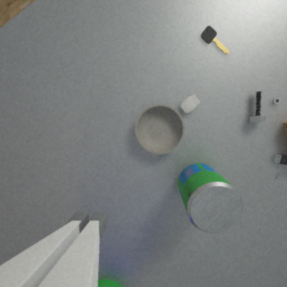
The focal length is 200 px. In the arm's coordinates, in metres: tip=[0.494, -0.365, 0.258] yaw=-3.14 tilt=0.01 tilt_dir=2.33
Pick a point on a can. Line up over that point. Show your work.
Can: at (209, 198)
Spot straight below the gripper: (129, 152)
Offset right in the picture ≈ 0.114 m
Offset up in the picture ≈ -0.038 m
Picture right, in the arm's axes = (cos(yaw), sin(yaw)) = (cos(-3.14), sin(-3.14)) = (-1.000, -0.002)
Picture up, in the arm's axes = (-sin(yaw), cos(yaw)) = (0.002, -1.000)
Move = offset right × picture right + offset up × picture up = 0.114 × (-1.000, -0.002) + (-0.038) × (0.002, -1.000) = (-0.114, 0.038) m
Target = tip + move = (0.494, -0.365) + (-0.114, 0.038) = (0.380, -0.327) m
Distance to move = √((-0.114)² + 0.038²) = 0.120 m
Lined up already (within 0.02 m)? 0.120 ≥ 0.02, so no
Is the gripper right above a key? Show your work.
Key: at (212, 37)
Spot straight below the gripper: (129, 152)
Offset right in the picture ≈ 0.132 m
Offset up in the picture ≈ 0.183 m
Picture right, in the arm's axes = (cos(yaw), sin(yaw)) = (cos(-3.14), sin(-3.14)) = (-1.000, -0.002)
Picture up, in the arm's axes = (-sin(yaw), cos(yaw)) = (0.002, -1.000)
Move = offset right × picture right + offset up × picture up = 0.132 × (-1.000, -0.002) + 0.183 × (0.002, -1.000) = (-0.132, -0.183) m
Target = tip + move = (0.494, -0.365) + (-0.132, -0.183) = (0.362, -0.548) m
Distance to move = √((-0.132)² + (-0.183)²) = 0.226 m
Lined up (within 0.02 m)? 0.226 ≥ 0.02, so no
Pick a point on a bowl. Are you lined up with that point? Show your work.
Bowl: at (160, 129)
Spot straight below the gripper: (129, 152)
Offset right in the picture ≈ 0.053 m
Offset up in the picture ≈ 0.042 m
Picture right, in the arm's axes = (cos(yaw), sin(yaw)) = (cos(-3.14), sin(-3.14)) = (-1.000, -0.002)
Picture up, in the arm's axes = (-sin(yaw), cos(yaw)) = (0.002, -1.000)
Move = offset right × picture right + offset up × picture up = 0.053 × (-1.000, -0.002) + 0.042 × (0.002, -1.000) = (-0.053, -0.042) m
Target = tip + move = (0.494, -0.365) + (-0.053, -0.042) = (0.441, -0.407) m
Distance to move = √((-0.053)² + (-0.042)²) = 0.068 m
Lined up (within 0.02 m)? 0.068 ≥ 0.02, so no
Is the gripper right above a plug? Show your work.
Plug: at (190, 104)
Spot straight below the gripper: (129, 152)
Offset right in the picture ≈ 0.101 m
Offset up in the picture ≈ 0.083 m
Picture right, in the arm's axes = (cos(yaw), sin(yaw)) = (cos(-3.14), sin(-3.14)) = (-1.000, -0.002)
Picture up, in the arm's axes = (-sin(yaw), cos(yaw)) = (0.002, -1.000)
Move = offset right × picture right + offset up × picture up = 0.101 × (-1.000, -0.002) + 0.083 × (0.002, -1.000) = (-0.101, -0.083) m
Target = tip + move = (0.494, -0.365) + (-0.101, -0.083) = (0.393, -0.448) m
Distance to move = √((-0.101)² + (-0.083)²) = 0.131 m
Lined up (within 0.02 m)? 0.131 ≥ 0.02, so no
